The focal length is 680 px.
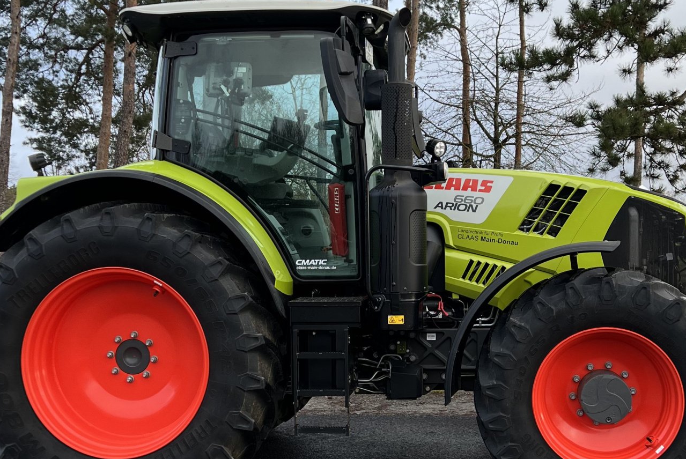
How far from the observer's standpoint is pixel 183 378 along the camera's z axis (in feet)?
11.2

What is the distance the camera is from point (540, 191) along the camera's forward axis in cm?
383

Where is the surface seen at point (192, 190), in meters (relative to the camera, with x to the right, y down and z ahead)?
(-0.75, -0.19, 3.41)

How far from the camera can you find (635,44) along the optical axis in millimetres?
7941

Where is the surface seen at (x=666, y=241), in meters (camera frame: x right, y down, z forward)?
(1.79, 0.06, 3.70)

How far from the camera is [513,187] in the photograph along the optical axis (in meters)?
3.89

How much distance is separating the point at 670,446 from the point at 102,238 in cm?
287

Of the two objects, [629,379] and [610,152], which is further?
[610,152]

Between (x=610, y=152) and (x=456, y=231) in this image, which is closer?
(x=456, y=231)

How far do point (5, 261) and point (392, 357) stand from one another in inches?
79.4

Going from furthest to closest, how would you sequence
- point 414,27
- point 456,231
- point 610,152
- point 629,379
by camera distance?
point 414,27
point 610,152
point 456,231
point 629,379

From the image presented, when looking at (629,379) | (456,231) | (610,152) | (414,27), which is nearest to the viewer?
(629,379)

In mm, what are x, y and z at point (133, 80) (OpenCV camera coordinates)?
(-3504, -2501, 11603)

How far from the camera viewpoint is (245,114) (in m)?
3.69

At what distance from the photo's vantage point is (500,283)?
3254 millimetres

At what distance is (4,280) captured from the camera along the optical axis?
3.36m

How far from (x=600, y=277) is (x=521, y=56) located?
612 cm

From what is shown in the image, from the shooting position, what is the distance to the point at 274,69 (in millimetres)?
3652

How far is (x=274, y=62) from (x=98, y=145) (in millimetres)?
12976

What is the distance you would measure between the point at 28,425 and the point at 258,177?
1.67 meters

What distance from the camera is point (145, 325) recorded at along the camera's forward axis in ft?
11.4

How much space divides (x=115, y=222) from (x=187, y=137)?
0.68 meters

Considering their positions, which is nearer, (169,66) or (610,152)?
(169,66)
